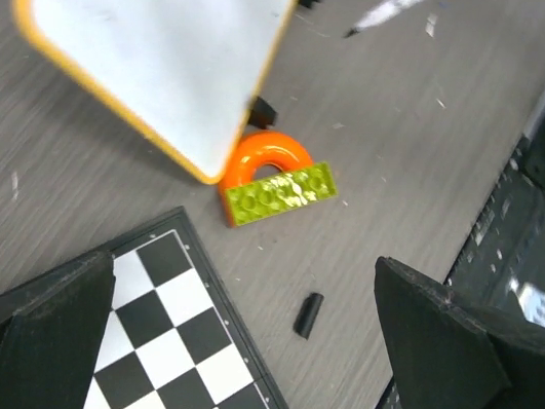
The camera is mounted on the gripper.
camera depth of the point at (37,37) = 0.212 m
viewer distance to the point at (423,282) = 0.116 m
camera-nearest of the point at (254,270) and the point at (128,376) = The point at (128,376)
